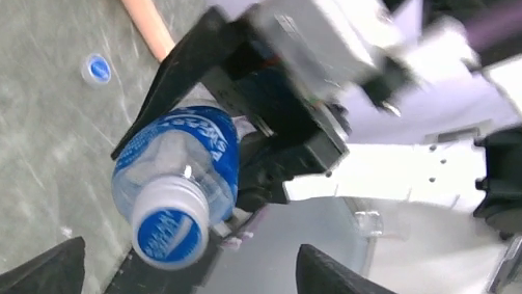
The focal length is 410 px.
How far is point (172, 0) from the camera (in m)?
0.58
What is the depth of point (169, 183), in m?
0.16
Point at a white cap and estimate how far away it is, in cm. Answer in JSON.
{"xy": [171, 211], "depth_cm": 15.1}
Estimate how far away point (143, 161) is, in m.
0.19
